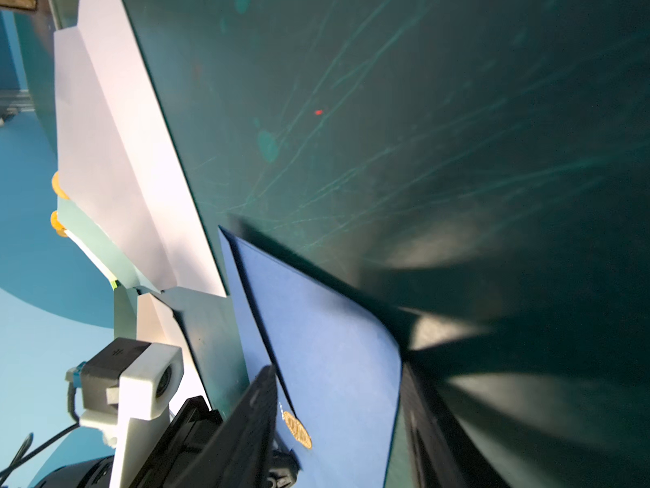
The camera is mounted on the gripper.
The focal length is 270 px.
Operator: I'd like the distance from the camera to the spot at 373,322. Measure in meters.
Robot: 0.098m
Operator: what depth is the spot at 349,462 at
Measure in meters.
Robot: 0.144m
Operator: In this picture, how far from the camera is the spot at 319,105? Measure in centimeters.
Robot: 8.4cm
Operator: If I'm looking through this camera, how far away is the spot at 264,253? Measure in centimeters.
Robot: 13.4cm
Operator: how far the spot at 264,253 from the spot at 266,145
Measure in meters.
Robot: 0.049m
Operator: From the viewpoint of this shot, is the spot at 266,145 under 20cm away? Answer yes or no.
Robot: yes
